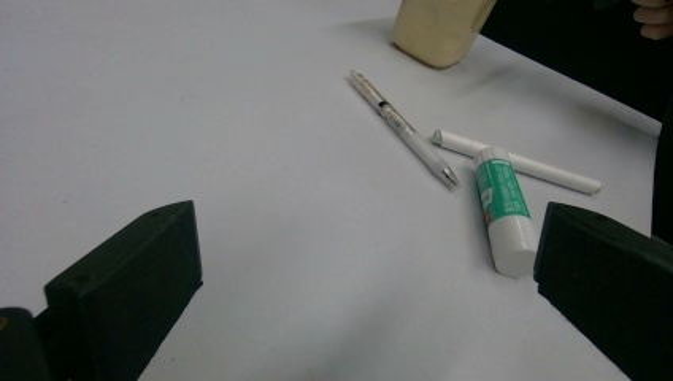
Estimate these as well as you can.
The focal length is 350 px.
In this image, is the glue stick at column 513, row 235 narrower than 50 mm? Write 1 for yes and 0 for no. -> 1
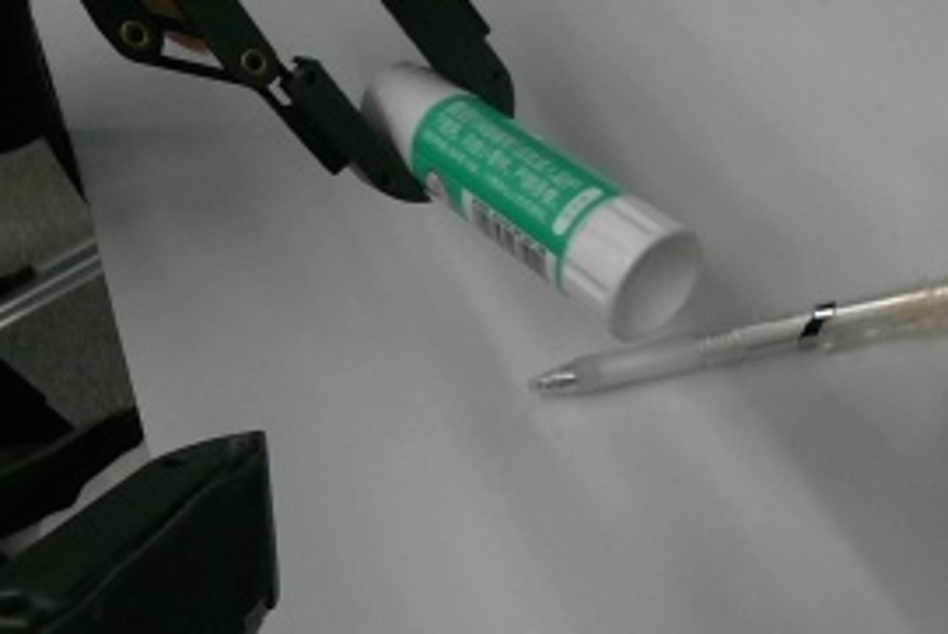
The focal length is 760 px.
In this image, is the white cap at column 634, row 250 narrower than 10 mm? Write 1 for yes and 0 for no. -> 0
